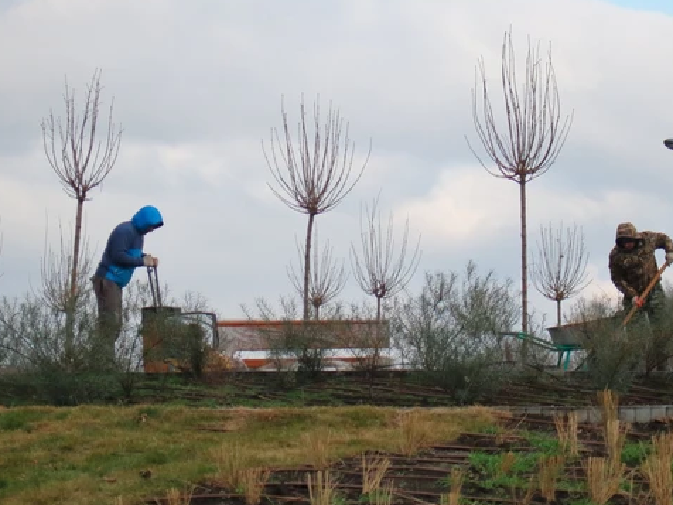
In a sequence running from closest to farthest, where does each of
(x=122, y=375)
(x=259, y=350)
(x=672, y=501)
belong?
1. (x=672, y=501)
2. (x=122, y=375)
3. (x=259, y=350)

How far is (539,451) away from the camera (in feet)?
39.1

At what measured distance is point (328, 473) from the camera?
10.9 metres

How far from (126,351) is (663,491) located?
762 centimetres

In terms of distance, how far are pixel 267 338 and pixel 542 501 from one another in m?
7.65

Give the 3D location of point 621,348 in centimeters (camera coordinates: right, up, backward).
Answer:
(280, -94, -1585)

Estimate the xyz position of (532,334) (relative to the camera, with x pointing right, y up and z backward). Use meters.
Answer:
(2.13, -0.89, -17.51)

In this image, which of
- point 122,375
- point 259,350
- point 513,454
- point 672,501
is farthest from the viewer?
point 259,350

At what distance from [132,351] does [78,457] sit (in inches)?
159

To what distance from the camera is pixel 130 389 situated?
1563cm

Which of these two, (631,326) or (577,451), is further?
(631,326)

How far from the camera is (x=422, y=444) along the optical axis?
480 inches

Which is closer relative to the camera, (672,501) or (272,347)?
(672,501)

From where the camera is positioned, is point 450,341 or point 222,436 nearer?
point 222,436

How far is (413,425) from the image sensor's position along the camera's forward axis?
1251 centimetres

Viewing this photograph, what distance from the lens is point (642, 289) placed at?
63.4 ft

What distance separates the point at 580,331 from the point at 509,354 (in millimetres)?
1096

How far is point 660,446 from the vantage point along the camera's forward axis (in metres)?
11.3

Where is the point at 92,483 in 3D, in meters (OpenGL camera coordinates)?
(-1.71, -1.62, -11.32)

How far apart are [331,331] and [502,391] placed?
2413 mm

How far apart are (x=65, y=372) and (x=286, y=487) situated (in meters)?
5.23

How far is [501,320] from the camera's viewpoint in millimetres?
16595

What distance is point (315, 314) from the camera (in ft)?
64.6
